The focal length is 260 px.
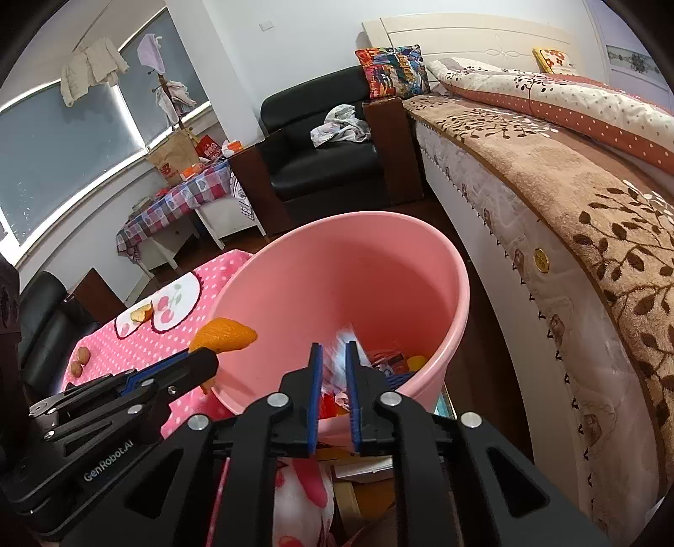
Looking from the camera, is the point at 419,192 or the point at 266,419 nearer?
the point at 266,419

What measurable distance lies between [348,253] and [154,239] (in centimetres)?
188.6

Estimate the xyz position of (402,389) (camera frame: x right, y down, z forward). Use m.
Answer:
(0.033, 0.051, 0.117)

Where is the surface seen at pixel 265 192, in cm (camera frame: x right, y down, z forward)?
(-36.0, -48.4, 124.3)

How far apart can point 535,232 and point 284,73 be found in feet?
6.104

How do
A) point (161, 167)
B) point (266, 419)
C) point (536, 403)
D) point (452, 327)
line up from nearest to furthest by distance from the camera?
point (266, 419)
point (452, 327)
point (536, 403)
point (161, 167)

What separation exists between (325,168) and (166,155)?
1219 mm

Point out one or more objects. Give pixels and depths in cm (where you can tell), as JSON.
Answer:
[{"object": "pink bin", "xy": [447, 269], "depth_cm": 19.0}, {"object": "blurred pale wrapper", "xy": [343, 341]}]

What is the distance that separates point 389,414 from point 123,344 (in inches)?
17.35

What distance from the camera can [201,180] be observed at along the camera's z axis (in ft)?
4.056

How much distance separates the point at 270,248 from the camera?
0.904 feet

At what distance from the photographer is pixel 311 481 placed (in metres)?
0.238

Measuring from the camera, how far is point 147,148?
177.5 centimetres

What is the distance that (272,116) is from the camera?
4.607 ft

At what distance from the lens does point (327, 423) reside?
11.6 cm

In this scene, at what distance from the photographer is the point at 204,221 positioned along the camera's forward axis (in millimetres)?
1479

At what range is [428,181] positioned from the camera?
1097 millimetres

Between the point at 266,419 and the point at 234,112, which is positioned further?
the point at 234,112
